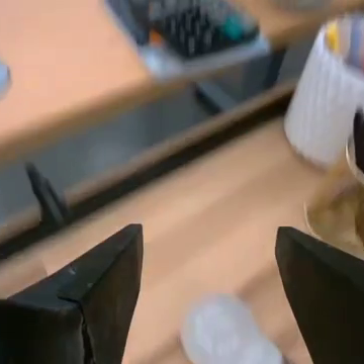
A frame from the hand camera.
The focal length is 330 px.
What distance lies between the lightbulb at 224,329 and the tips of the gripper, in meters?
Straight-line range from the fingertips to the lightbulb at 224,329: 0.146 m.
